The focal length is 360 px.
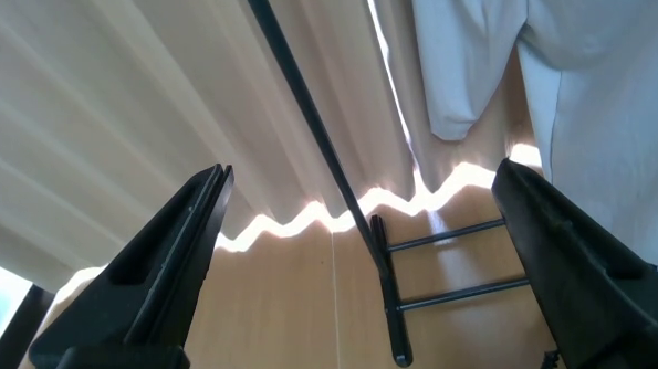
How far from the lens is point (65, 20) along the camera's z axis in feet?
2.252

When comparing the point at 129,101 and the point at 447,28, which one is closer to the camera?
the point at 447,28

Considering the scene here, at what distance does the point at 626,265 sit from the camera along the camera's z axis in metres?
0.105

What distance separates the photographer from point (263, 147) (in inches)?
37.44

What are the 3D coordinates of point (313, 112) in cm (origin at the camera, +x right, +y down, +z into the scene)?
(-2.4, -10.8, 54.3)

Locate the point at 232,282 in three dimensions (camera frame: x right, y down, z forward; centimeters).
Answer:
(-29.5, 29.8, 110.6)

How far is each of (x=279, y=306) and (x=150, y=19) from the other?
74.5cm

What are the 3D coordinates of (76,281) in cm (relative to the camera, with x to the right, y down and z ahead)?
(-95.1, 36.5, 136.2)

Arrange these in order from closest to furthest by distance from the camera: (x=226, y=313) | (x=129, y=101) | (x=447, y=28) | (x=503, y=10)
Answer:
(x=503, y=10) → (x=447, y=28) → (x=129, y=101) → (x=226, y=313)

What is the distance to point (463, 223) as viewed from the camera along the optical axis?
3.146ft

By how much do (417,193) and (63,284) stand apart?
53.11 inches

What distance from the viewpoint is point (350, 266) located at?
1000 mm

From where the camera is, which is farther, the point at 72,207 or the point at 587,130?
the point at 72,207

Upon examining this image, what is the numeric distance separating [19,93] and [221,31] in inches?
18.21

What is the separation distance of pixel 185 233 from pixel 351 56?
0.701m

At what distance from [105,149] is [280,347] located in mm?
661

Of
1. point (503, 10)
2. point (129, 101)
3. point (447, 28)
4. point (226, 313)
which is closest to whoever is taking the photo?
point (503, 10)

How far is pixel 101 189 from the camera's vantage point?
1009 mm

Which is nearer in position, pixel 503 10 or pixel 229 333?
pixel 503 10

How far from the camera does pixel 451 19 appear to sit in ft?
1.962

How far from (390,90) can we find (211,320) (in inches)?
31.79

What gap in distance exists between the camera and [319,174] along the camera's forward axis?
98.9 cm

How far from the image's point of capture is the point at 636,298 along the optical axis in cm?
9.5
